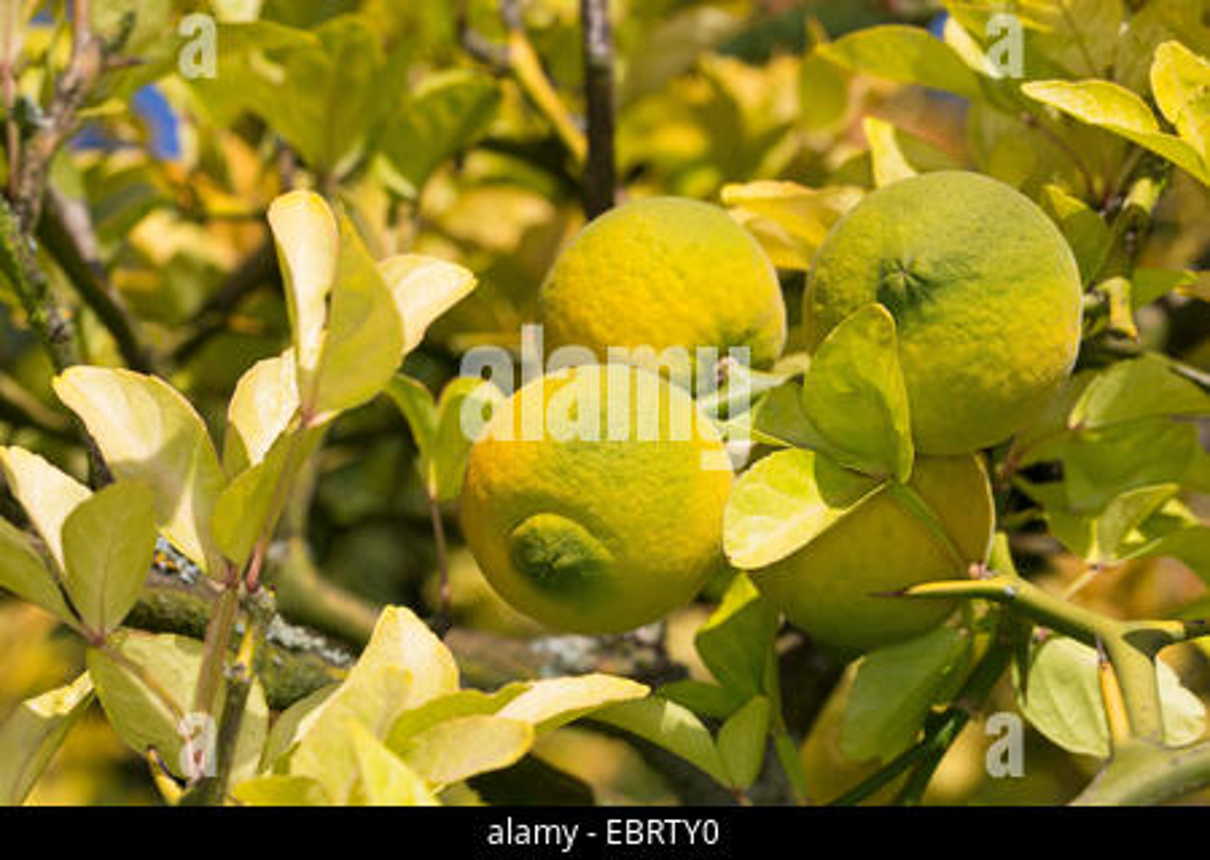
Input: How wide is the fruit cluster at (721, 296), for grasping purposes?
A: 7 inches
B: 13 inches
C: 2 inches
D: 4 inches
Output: D: 4 inches
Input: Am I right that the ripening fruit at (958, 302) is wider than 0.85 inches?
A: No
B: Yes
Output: B: Yes
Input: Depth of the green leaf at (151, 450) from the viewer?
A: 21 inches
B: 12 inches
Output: B: 12 inches
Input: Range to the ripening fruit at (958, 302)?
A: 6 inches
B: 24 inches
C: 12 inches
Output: C: 12 inches
